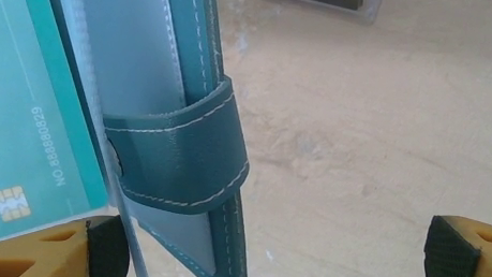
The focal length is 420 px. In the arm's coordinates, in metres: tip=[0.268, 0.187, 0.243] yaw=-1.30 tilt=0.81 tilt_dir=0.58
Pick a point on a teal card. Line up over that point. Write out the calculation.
Teal card: pixel (15, 169)
Where the gripper would land: (374, 219)
Error right in the image ≈ -0.084 m
Error up in the image ≈ 0.017 m
Image right, in the arm's axes = (cos(yaw), sin(yaw)) = (cos(-1.30), sin(-1.30)) = (0.267, -0.964)
Image up, in the arm's axes = (-sin(yaw), cos(yaw)) = (0.964, 0.267)
Move = error right × image right + error up × image up = -0.084 × (0.267, -0.964) + 0.017 × (0.964, 0.267) = (-0.006, 0.086) m
Target = tip + move = (0.268, 0.187) + (-0.006, 0.086) = (0.262, 0.273) m
Distance to move = √((-0.006)² + 0.086²) = 0.086 m
Lined up before the move (within 0.02 m)? 0.086 ≥ 0.02, so no
